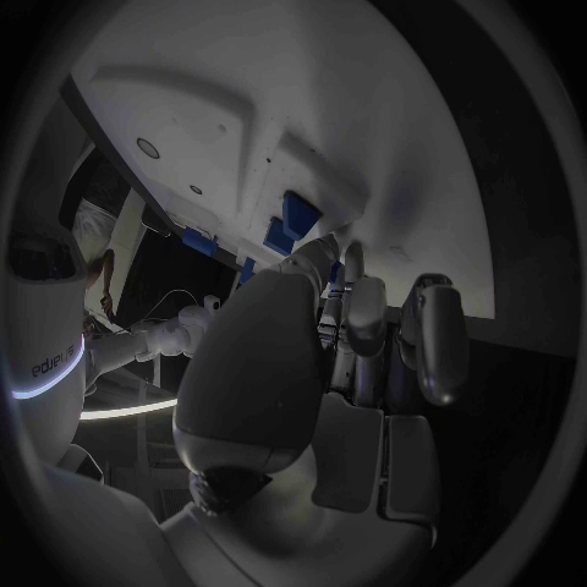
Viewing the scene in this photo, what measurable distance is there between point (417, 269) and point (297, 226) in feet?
0.327

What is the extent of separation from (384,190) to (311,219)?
0.042 m

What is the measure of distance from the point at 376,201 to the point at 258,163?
0.070 m

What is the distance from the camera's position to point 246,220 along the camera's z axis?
170 mm

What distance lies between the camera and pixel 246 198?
0.128 metres

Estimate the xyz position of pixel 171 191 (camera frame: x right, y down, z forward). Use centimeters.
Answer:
(-15.6, -10.3, 15.8)

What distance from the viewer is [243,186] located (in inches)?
4.42

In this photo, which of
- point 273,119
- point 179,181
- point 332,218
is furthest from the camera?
point 179,181

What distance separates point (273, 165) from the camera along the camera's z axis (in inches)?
2.84

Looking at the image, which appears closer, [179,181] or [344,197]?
[344,197]

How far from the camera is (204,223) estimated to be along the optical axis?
0.598 ft

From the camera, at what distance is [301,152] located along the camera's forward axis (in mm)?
65

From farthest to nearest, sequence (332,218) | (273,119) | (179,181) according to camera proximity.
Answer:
(179,181) > (332,218) > (273,119)

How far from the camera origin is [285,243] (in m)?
0.124

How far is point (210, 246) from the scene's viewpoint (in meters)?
0.277

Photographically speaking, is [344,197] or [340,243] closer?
[344,197]

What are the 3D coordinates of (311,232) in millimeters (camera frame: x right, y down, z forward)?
(11, -36, 120)

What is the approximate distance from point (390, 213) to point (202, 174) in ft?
0.413

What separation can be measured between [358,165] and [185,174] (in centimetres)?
12.7

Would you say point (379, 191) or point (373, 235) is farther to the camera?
point (373, 235)

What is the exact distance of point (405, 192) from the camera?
0.208ft

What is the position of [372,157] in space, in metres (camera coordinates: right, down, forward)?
(0.032, -0.047, 0.057)

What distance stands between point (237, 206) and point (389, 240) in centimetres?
12.3
